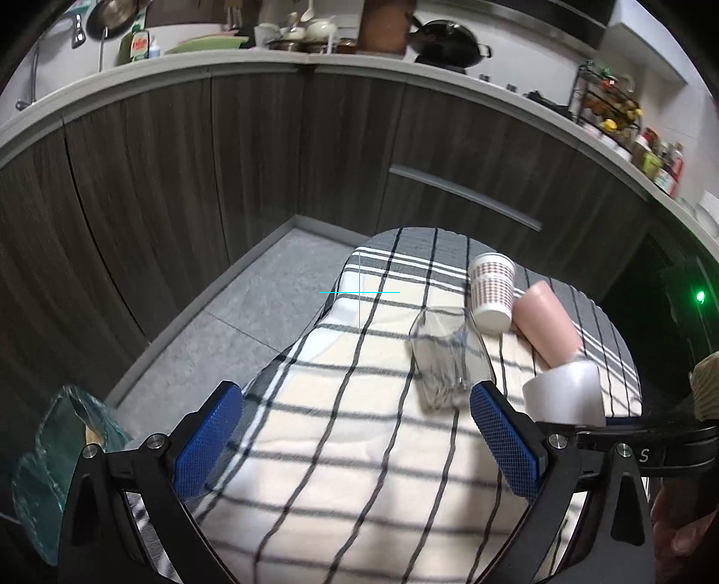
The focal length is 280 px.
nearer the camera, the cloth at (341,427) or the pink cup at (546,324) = the cloth
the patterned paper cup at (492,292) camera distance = 0.317 metres
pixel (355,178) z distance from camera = 0.996 metres
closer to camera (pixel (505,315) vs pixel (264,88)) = pixel (505,315)
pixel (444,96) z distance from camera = 0.662 metres
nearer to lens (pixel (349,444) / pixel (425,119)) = pixel (349,444)
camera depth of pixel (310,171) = 1.048 metres
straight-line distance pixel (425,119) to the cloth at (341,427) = 0.918 metres
